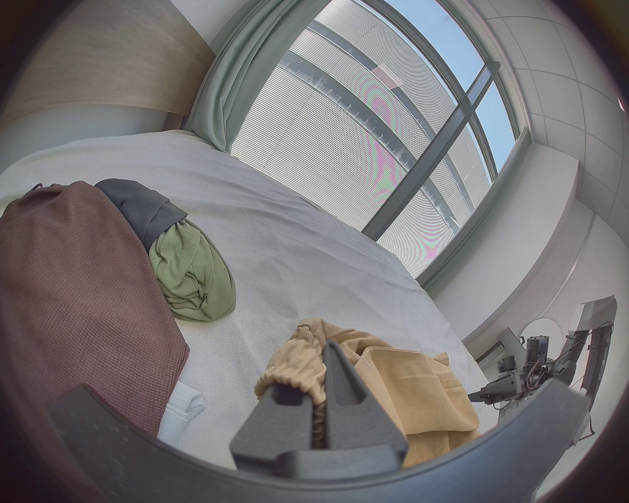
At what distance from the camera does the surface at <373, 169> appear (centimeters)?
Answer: 119.5
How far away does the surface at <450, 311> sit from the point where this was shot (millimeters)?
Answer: 1487
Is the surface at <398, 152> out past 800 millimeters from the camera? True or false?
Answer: true
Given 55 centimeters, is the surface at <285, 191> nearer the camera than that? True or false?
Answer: false
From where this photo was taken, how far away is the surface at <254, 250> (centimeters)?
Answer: 32.6
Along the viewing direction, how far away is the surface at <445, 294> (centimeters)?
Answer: 159.6
